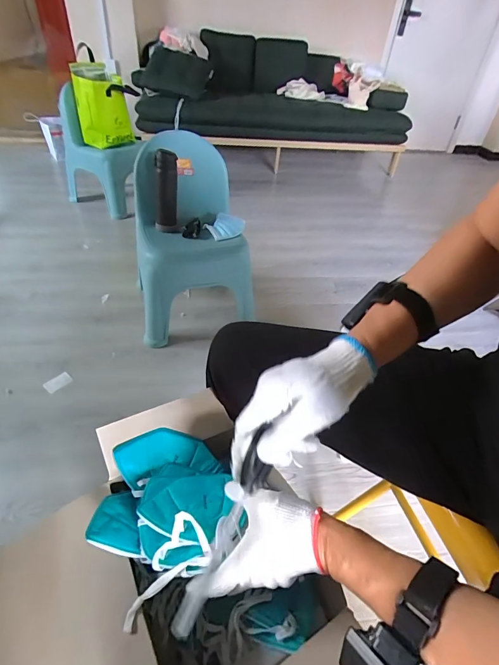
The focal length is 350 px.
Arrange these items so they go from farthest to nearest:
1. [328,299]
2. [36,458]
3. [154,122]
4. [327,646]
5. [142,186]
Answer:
1. [154,122]
2. [328,299]
3. [142,186]
4. [36,458]
5. [327,646]

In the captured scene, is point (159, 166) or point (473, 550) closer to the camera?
point (473, 550)

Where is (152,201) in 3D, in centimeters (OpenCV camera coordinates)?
(-32.2, -43.5, 116.8)

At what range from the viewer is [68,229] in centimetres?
178.0

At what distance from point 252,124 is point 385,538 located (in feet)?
8.198

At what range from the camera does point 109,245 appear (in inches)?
67.11

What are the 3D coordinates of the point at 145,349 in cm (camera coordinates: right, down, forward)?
(-34.6, 5.6, 117.0)

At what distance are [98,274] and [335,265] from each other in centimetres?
113.7

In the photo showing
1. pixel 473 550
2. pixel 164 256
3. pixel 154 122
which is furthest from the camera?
pixel 154 122

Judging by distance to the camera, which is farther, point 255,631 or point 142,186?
point 142,186

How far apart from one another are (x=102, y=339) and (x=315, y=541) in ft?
3.463

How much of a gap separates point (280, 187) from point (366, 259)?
3.289ft

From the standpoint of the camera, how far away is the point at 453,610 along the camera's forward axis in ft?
0.796

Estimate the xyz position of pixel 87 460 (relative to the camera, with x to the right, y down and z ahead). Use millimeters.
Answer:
(-394, 312, 859)

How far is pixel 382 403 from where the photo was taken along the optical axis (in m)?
0.499

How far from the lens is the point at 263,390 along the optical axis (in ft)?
1.118

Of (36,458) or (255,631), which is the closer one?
(255,631)

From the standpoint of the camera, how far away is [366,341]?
35.0 centimetres

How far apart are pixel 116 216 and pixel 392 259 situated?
1564 millimetres

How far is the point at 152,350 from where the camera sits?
45.95 inches

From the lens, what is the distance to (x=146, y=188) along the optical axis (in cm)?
115.6

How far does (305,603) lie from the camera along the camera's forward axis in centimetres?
43.7

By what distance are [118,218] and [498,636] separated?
2149 millimetres
